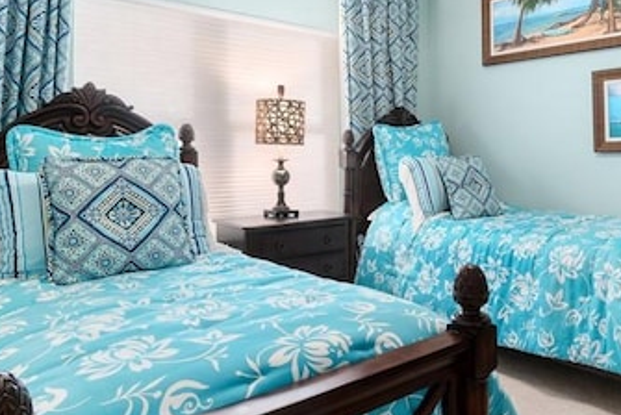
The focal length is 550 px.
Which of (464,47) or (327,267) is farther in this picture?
(464,47)

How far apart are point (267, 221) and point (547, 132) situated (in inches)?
77.8

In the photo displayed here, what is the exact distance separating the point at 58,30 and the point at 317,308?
209cm

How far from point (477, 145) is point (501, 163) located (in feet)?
0.89

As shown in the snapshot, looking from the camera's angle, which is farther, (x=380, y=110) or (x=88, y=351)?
(x=380, y=110)

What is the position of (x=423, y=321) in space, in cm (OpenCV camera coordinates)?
(29, 29, 140)

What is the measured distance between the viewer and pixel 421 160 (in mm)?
3290

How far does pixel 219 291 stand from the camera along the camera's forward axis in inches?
66.0

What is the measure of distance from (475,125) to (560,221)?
136 centimetres

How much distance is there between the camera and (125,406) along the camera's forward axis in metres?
1.01

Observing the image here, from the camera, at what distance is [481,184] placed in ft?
10.6

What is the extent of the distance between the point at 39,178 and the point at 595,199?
3018mm

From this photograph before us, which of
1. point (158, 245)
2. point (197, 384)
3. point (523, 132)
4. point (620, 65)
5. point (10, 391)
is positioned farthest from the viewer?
point (523, 132)

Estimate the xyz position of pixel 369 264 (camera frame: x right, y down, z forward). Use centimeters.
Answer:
(38, 34, 340)

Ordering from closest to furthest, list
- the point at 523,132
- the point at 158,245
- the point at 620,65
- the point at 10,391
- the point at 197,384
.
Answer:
the point at 10,391 → the point at 197,384 → the point at 158,245 → the point at 620,65 → the point at 523,132

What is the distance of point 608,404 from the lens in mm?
2346

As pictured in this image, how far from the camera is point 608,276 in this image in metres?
2.21

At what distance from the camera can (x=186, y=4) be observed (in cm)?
323

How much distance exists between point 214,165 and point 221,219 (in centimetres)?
33

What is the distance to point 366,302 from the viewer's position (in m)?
1.48

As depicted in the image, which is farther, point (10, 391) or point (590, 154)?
point (590, 154)

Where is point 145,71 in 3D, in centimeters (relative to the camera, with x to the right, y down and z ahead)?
(-90, -77, 317)

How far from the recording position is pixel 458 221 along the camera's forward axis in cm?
305
